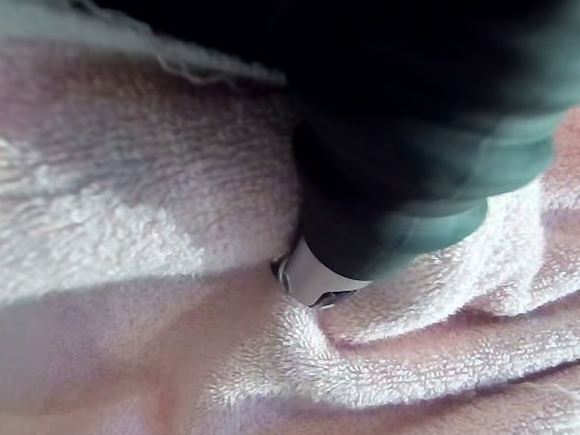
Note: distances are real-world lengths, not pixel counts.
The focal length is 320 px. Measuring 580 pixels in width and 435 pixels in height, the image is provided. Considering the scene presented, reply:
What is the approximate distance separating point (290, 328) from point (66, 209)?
0.066 meters

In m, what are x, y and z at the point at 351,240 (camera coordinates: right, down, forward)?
(0.013, 0.005, 0.068)

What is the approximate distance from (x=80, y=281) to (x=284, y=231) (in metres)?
0.056

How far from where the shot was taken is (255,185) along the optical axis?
0.084 meters

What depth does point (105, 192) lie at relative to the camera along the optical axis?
84mm

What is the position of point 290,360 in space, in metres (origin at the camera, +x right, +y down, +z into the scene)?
(0.000, 0.043, 0.094)

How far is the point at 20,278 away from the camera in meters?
0.083

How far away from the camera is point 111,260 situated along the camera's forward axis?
0.086 metres

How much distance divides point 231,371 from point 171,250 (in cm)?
4.3

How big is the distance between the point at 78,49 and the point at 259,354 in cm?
9.3

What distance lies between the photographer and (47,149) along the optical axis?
0.269 ft

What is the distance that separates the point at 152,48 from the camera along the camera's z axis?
0.084m

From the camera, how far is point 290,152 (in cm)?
8.6

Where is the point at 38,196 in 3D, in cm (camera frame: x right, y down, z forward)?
(-6.1, -0.5, 8.1)

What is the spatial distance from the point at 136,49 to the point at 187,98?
1.5cm

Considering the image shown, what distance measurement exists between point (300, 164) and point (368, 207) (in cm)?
1.8

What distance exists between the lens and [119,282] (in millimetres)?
91

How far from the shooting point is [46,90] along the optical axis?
0.082 meters
